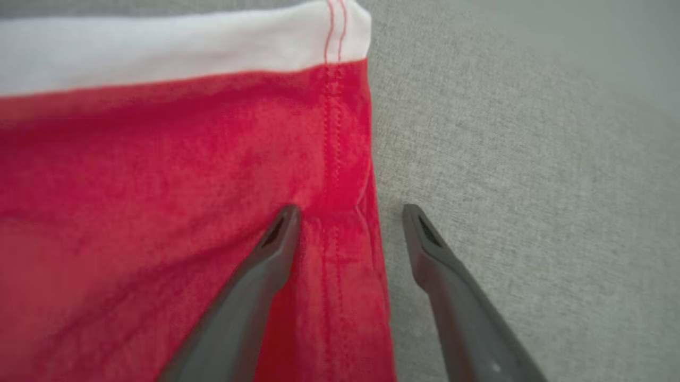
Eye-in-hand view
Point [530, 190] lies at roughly 4.7 inches from the camera.
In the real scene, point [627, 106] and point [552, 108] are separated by 2.6 inches, point to point.
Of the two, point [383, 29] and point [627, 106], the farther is point [627, 106].
